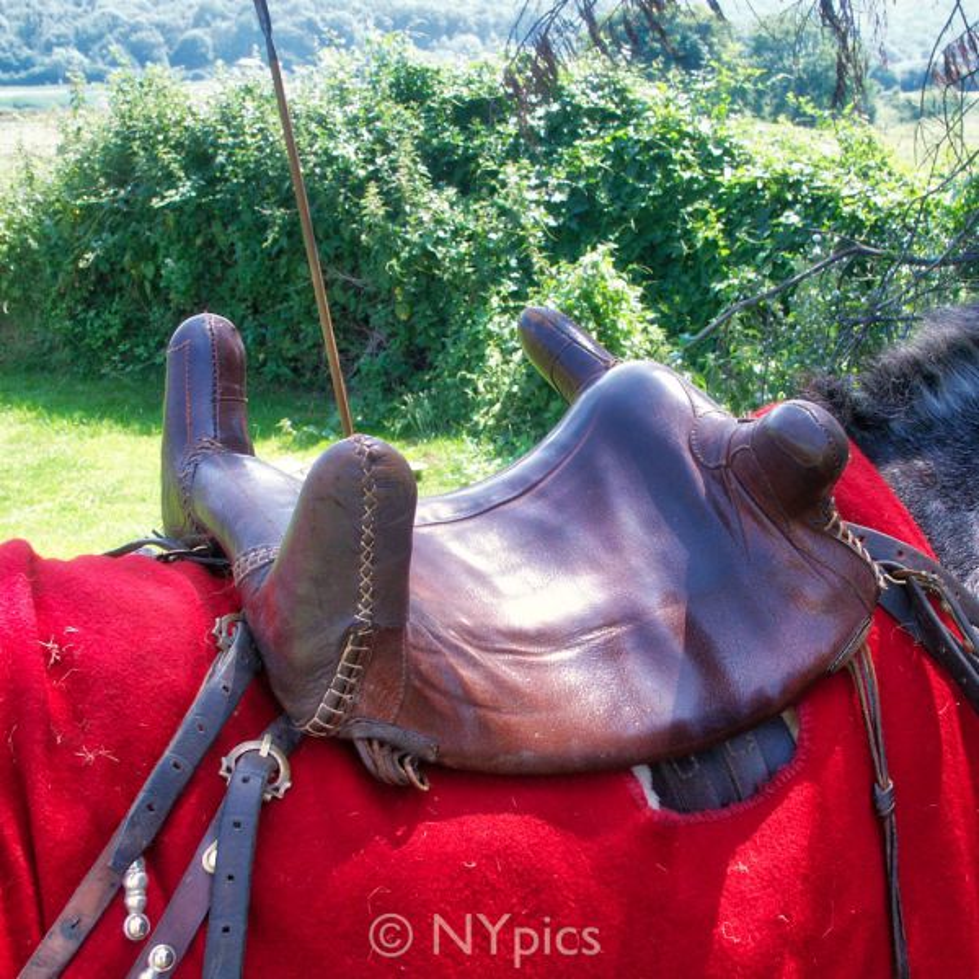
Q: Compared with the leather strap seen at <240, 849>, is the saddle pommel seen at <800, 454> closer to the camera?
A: No.
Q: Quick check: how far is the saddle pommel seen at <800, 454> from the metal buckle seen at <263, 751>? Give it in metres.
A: Around 0.485 m.
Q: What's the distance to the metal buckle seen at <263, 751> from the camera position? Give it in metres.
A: Around 1.133 m.
